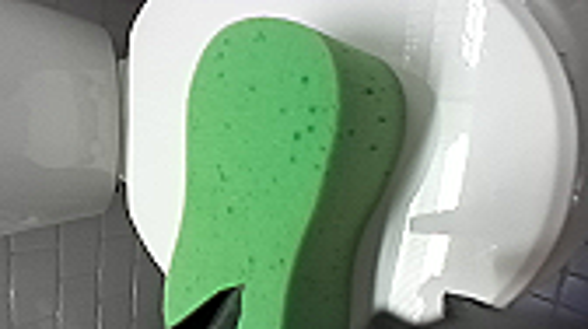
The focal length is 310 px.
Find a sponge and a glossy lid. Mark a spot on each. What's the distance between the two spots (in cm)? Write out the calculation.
Sponge: pixel (264, 159), depth ≈ 15.0 cm
Glossy lid: pixel (491, 131), depth ≈ 14.0 cm
Offset across the image ≈ 10.6 cm
Depth offset = 15.0 - 14.0 = 1.0 cm
Total distance = √(offset across the image² + depth offset²) = √(10.6² + 1.0²) = 10.6 cm
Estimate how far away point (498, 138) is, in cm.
13.9
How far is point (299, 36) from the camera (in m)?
0.13
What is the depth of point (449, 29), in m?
0.15
